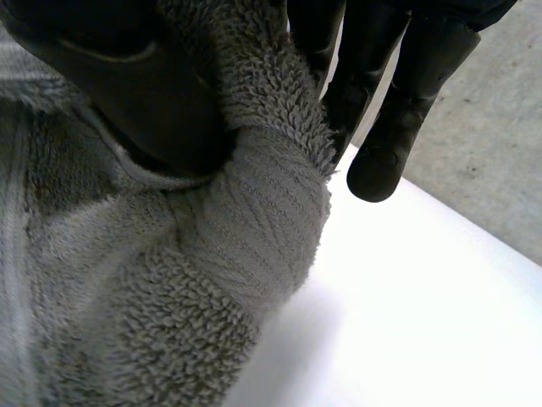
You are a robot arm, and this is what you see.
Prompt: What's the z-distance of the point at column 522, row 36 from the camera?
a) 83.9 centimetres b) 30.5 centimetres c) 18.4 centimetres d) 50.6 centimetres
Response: d

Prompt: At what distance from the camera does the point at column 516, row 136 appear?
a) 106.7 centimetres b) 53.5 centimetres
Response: b

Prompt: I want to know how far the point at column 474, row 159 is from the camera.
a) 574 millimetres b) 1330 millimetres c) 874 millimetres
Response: a

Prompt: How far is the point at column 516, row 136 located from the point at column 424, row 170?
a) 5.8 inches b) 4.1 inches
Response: a

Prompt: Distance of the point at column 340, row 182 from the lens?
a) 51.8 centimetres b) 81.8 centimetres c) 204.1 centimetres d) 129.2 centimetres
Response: a

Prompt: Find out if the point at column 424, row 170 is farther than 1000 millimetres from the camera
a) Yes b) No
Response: b

